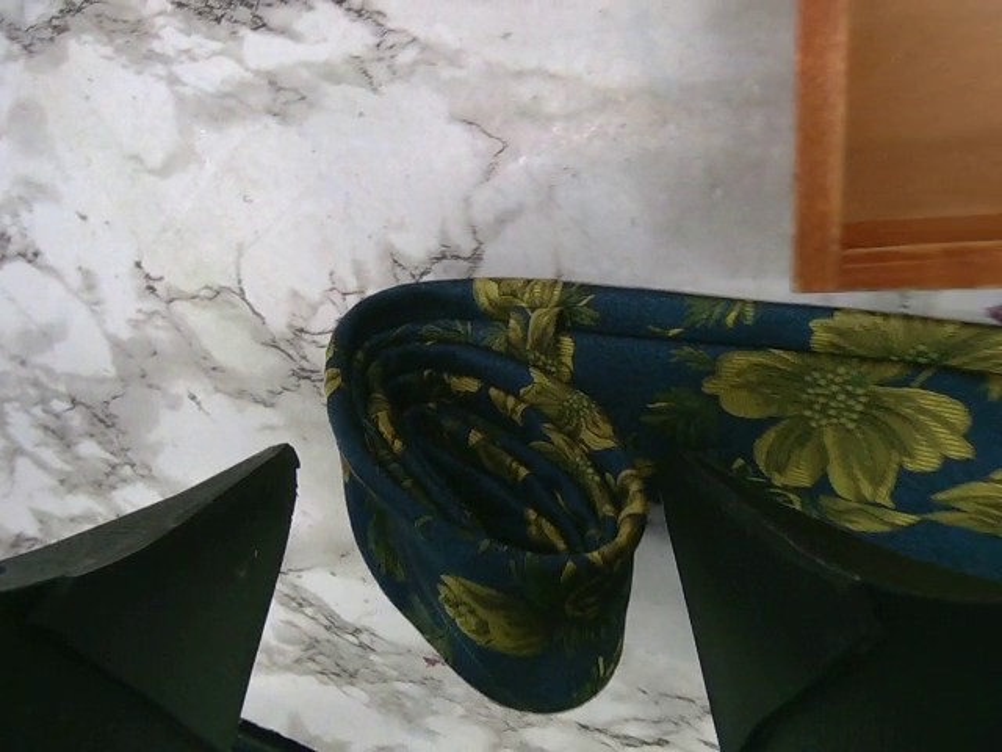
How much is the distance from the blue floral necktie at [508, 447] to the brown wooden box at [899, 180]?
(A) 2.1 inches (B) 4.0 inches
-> (B) 4.0 inches
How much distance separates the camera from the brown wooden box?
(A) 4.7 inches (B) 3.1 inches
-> (A) 4.7 inches
